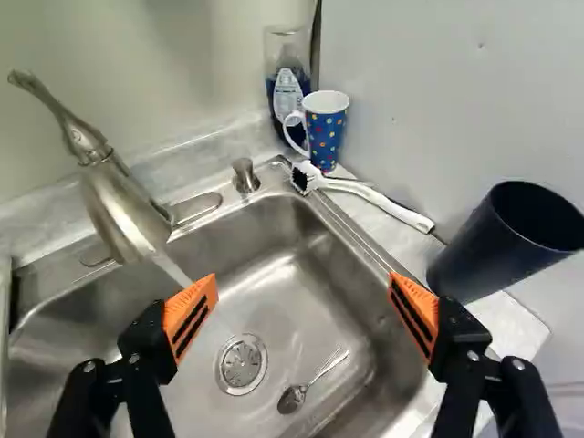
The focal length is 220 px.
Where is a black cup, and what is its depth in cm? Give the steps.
Location: (524, 227)
Opposite edges: (481, 201), (520, 279)
Size in the image = √((520 − 481)² + (279 − 201)²) = 87 px
Actual size ≈ 9.2 cm
Depth = focal length × actual size / size in the image = 220 × 9.2 / 87 = 23.3 cm
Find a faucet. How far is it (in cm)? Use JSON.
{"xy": [134, 227], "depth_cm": 18.6}
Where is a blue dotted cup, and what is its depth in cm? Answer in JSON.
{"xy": [323, 118], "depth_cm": 38.7}
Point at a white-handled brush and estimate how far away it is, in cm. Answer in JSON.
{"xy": [307, 178], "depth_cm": 42.1}
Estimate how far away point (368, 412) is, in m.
0.352
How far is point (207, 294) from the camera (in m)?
0.166
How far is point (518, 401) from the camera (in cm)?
8.3
